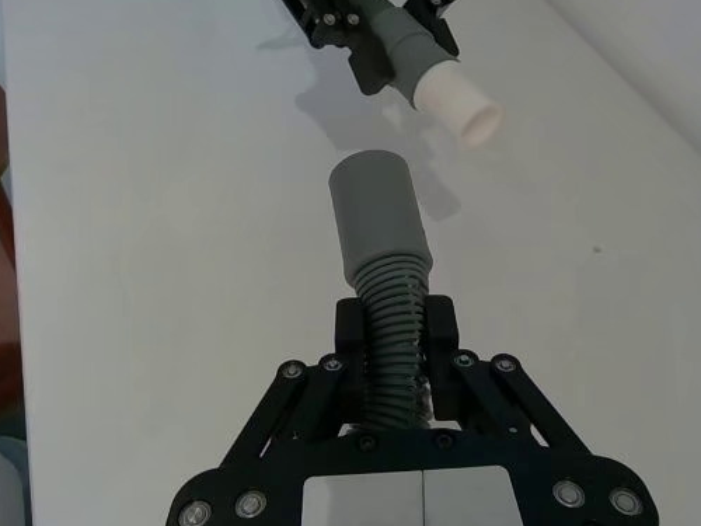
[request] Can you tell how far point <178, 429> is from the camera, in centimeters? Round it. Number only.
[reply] 26
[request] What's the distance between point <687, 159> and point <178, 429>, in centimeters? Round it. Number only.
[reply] 40
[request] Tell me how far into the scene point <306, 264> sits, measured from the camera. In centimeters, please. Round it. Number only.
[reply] 31
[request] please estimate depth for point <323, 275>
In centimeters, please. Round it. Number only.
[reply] 31
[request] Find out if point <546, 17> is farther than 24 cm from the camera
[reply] Yes.
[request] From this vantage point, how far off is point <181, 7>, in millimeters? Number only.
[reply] 435
